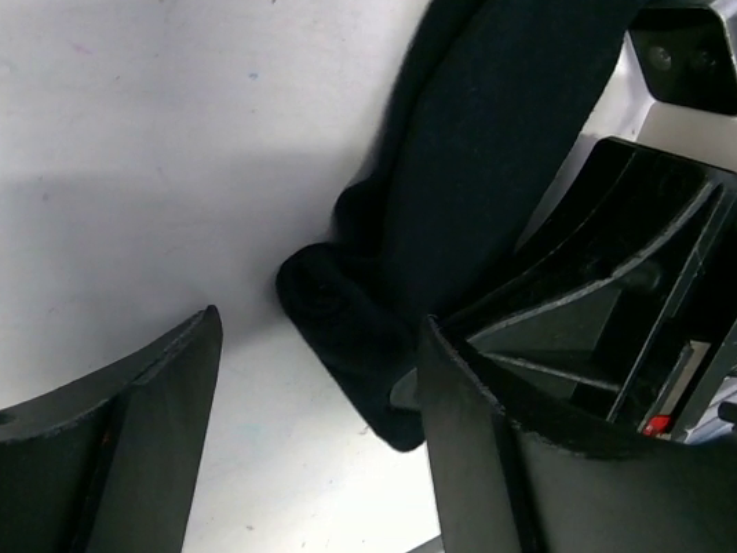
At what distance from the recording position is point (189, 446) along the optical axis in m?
0.118

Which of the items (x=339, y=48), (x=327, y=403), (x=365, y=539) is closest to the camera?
(x=339, y=48)

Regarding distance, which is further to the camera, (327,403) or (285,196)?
(327,403)

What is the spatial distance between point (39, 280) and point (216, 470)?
0.093 meters

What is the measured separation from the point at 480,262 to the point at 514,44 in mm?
71

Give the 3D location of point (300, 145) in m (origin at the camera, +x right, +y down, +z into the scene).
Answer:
(-0.018, -0.035, 0.141)

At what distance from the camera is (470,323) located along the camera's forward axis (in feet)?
0.596

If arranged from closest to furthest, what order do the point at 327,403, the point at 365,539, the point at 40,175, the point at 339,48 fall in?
the point at 40,175 → the point at 339,48 → the point at 327,403 → the point at 365,539

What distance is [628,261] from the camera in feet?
0.560

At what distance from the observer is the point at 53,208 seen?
0.112 m

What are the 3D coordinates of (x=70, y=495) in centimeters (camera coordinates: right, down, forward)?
(-3.8, 2.8, 6.6)

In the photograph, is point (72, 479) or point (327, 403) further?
point (327, 403)

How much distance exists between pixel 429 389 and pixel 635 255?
0.086m

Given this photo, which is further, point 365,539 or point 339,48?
point 365,539

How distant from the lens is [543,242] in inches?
7.77

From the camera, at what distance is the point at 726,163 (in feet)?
0.608

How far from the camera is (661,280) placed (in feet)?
0.580

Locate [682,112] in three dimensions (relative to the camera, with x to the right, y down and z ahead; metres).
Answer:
(0.114, -0.060, 0.199)

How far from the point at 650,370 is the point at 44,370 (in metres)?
0.182

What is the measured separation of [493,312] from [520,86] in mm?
72

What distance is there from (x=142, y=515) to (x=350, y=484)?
154 millimetres

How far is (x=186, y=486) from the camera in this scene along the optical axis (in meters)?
0.116

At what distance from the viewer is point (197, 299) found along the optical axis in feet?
0.476
